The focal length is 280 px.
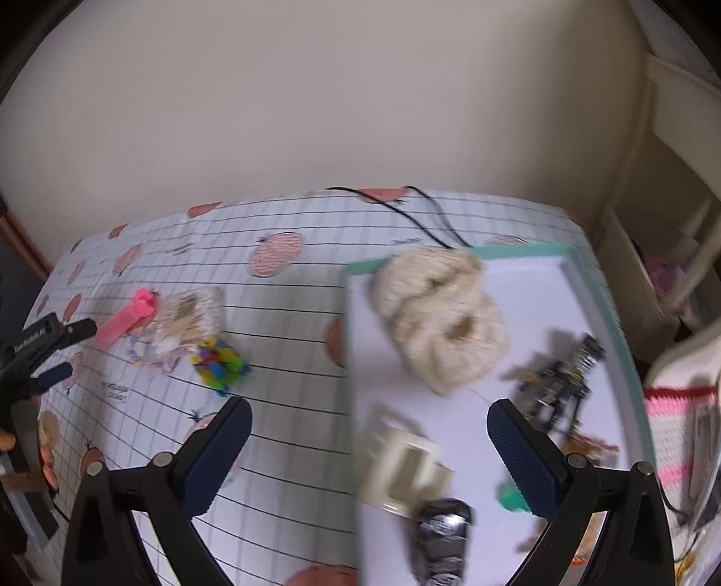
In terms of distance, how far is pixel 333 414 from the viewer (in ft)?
0.635

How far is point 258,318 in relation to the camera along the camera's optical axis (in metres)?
0.254

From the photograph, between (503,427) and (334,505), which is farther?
(334,505)

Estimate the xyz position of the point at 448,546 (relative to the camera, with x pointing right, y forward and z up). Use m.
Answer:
(0.045, 0.097, -0.130)

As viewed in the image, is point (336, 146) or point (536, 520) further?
point (336, 146)

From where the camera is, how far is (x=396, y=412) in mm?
185

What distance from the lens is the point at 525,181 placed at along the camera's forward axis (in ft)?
1.114

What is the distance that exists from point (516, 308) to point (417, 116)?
10.28 inches

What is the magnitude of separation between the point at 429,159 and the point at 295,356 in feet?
1.006

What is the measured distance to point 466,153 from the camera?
1.089 feet

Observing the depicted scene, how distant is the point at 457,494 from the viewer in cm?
14.3

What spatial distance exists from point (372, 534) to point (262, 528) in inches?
3.15

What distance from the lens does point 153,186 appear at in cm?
41.7

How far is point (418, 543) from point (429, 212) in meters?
0.314

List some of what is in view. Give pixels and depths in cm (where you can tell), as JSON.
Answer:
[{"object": "clear packet", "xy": [189, 316]}, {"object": "green-rimmed tray", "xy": [592, 286], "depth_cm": 19.6}, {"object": "dark hair clip", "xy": [442, 540], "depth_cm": 10.0}]

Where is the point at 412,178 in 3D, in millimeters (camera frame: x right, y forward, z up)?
(73, 381, 165)

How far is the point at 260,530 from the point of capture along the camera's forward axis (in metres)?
0.140

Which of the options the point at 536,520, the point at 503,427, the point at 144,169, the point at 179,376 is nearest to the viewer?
the point at 503,427
